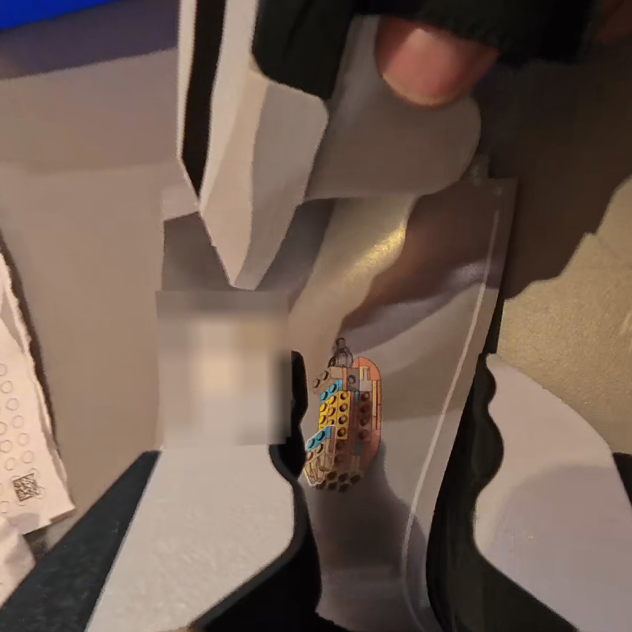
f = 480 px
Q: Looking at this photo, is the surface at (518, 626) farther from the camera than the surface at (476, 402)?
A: No.
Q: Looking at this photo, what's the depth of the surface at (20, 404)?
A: 24.7 cm.
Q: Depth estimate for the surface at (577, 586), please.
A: 5.6 cm.
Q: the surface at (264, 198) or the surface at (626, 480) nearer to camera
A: The surface at (626, 480).
